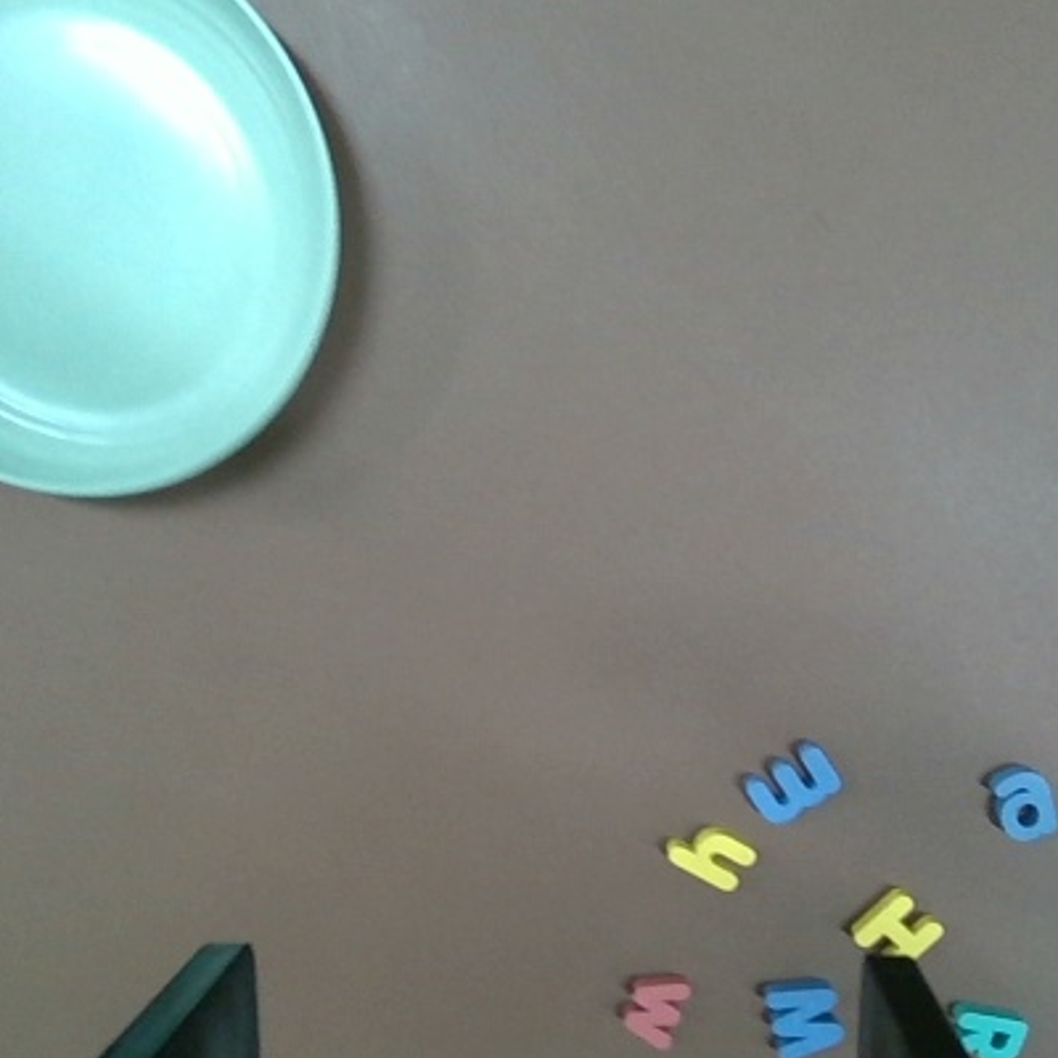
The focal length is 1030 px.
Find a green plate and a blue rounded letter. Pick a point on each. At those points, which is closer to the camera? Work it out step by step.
Green plate: pixel (35, 220), depth ≈ 37.7 cm
Blue rounded letter: pixel (1022, 808), depth ≈ 45.5 cm
Depths: 37.7 < 45.5
Closer: green plate
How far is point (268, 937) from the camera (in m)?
0.46
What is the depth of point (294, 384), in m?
0.37
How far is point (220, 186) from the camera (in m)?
0.38
